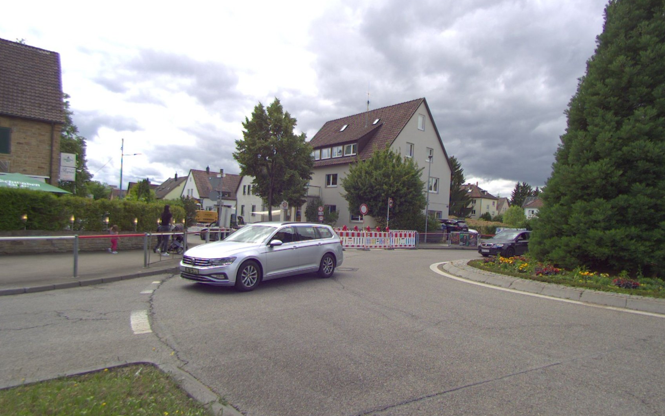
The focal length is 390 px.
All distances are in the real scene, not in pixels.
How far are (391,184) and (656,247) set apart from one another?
1842 centimetres

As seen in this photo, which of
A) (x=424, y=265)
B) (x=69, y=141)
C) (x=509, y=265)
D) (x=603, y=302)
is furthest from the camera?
(x=69, y=141)

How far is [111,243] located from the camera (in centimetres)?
1305

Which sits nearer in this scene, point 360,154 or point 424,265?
point 424,265

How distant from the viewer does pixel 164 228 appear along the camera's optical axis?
13338 millimetres

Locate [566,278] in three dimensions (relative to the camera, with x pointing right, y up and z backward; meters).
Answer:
(5.57, -1.62, -9.32)

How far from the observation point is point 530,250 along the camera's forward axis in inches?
502

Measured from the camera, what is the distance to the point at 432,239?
28.4 metres

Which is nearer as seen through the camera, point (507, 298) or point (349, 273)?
point (507, 298)

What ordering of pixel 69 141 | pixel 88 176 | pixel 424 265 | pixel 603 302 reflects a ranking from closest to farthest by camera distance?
pixel 603 302, pixel 424 265, pixel 69 141, pixel 88 176

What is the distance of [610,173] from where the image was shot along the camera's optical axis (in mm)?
10681

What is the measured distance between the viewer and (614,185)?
35.8ft

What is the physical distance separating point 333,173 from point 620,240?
32312mm

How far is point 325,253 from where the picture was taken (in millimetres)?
10556

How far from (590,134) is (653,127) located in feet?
4.93

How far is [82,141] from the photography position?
41479 millimetres

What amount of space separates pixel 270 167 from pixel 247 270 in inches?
1064

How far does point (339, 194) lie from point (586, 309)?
3054 cm

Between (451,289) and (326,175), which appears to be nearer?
(451,289)

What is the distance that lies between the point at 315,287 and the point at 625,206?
8.43 metres

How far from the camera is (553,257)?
11732 millimetres

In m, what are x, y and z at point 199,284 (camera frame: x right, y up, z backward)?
(-3.00, -1.64, -8.57)

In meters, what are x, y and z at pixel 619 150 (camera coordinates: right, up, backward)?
(7.46, 1.44, -10.32)
